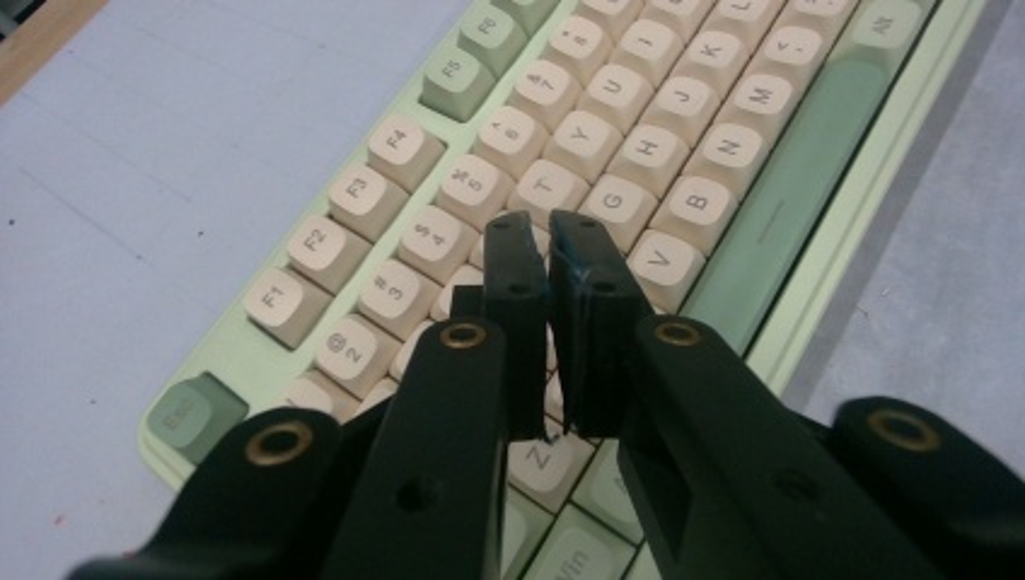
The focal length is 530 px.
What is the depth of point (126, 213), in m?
0.223
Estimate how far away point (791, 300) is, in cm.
12.9
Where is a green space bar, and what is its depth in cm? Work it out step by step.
Pixel: (745, 271)
Edges: (757, 179), (818, 214)
Size in the image = √((818 − 757)² + (214 − 179)²) = 70 px
Physical size ≈ 1.7 cm
Distance from the camera = focal length × physical size ÷ size in the image = 530 × 1.7 ÷ 70 = 12.9 cm
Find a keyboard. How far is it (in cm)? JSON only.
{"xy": [707, 122], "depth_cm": 14.8}
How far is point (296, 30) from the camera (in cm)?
24.4
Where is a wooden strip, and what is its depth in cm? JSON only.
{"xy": [32, 42], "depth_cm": 31.0}
